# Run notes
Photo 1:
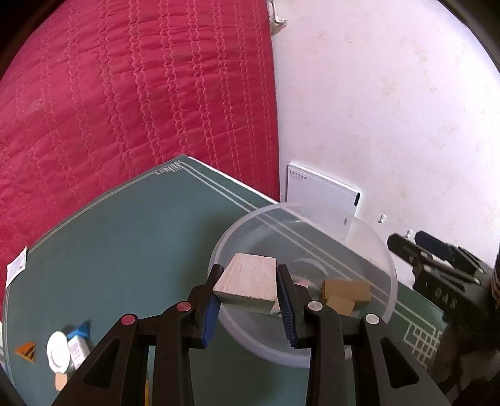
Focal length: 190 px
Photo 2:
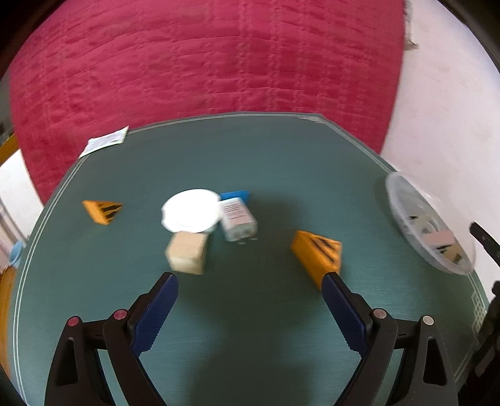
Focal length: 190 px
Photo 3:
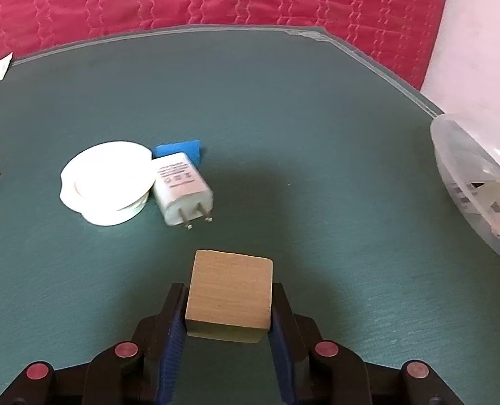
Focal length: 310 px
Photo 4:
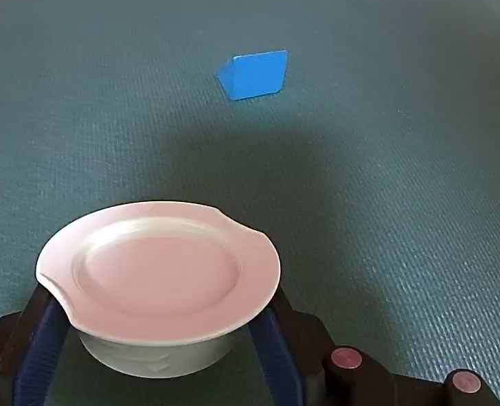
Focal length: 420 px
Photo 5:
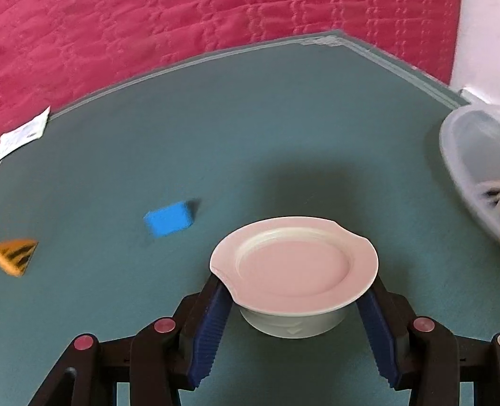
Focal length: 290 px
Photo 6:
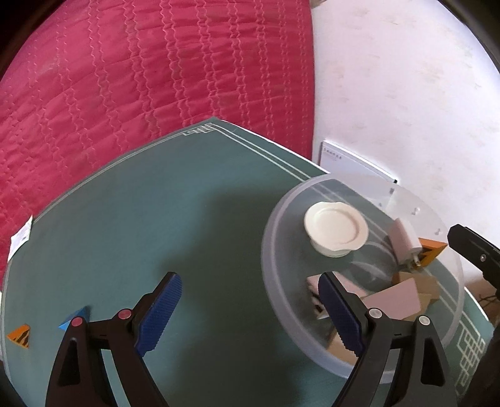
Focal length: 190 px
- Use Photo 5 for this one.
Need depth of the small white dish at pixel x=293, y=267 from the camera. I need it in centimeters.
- 11.3 cm
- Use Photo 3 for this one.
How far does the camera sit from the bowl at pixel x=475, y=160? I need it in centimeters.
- 29.3 cm
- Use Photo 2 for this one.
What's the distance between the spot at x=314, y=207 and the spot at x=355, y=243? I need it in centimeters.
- 7.2 cm
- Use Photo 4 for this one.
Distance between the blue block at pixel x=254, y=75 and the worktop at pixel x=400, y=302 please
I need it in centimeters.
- 12.9 cm
